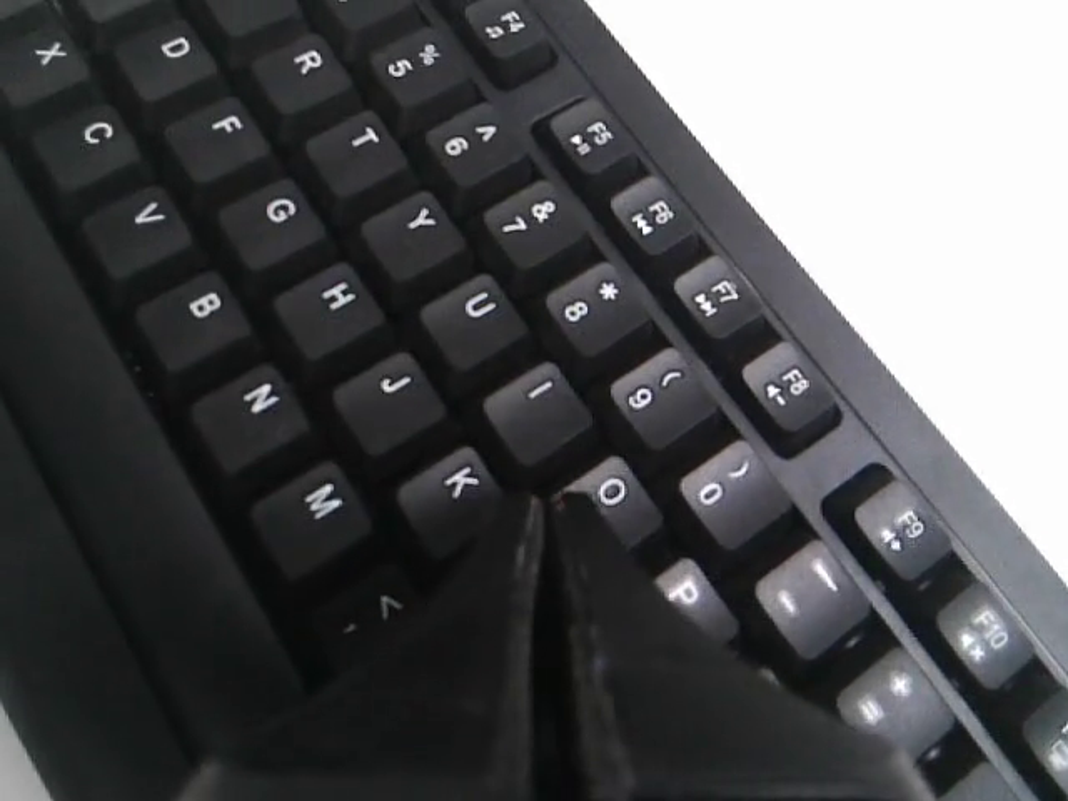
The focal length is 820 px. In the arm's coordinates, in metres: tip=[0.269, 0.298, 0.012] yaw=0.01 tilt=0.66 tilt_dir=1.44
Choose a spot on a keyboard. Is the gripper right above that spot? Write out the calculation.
Keyboard: pixel (334, 301)
Spot straight below the gripper: (538, 596)
Error right in the picture: about -0.034 m
Error up in the picture: about 0.046 m
Picture right, in the arm's axes = (cos(yaw), sin(yaw)) = (cos(0.01), sin(0.01)) = (1.000, 0.010)
Picture up, in the arm's axes = (-sin(yaw), cos(yaw)) = (-0.010, 1.000)
Move = error right * picture right + error up * picture up = -0.034 * (1.000, 0.010) + 0.046 * (-0.010, 1.000) = (-0.034, 0.046) m
Target = tip + move = (0.269, 0.298) + (-0.034, 0.046) = (0.235, 0.344) m
Distance to move = sqrt((-0.034)^2 + 0.046^2) = 0.057 m
Lined up (within 0.02 m)? 0.057 >= 0.02, so no
